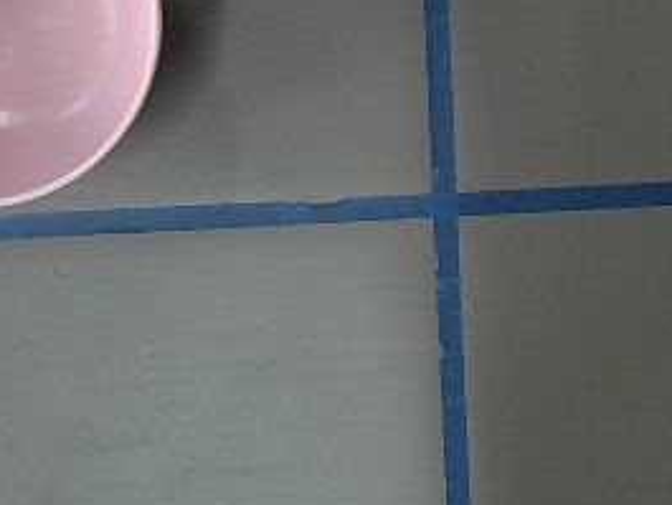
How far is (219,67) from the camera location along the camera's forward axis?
1.563 ft

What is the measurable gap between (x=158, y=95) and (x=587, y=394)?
21.3 centimetres

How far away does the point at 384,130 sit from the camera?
0.474m

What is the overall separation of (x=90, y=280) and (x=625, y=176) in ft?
0.730

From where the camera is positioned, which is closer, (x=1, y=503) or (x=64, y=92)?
(x=64, y=92)

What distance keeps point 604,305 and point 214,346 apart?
0.161 metres

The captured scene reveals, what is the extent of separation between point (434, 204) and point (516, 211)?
33 mm

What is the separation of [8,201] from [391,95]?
0.151 metres

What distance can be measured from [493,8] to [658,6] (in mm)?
66

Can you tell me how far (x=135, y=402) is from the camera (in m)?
0.498

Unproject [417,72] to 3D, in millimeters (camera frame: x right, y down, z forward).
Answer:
(33, -73, 470)

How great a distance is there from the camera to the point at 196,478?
0.500 metres

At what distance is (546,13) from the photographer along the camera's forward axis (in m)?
0.462

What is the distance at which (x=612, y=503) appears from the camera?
1.593 feet

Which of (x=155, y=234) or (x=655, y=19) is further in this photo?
(x=155, y=234)

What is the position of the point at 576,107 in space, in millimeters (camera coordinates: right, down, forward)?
(97, -58, 465)

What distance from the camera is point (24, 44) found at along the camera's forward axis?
0.476 metres

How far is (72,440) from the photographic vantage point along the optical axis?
50.3cm

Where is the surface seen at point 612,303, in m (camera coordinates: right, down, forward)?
(0.113, 0.021, 0.475)

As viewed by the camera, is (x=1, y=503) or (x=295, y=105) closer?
(x=295, y=105)

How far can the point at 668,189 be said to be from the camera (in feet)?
1.530
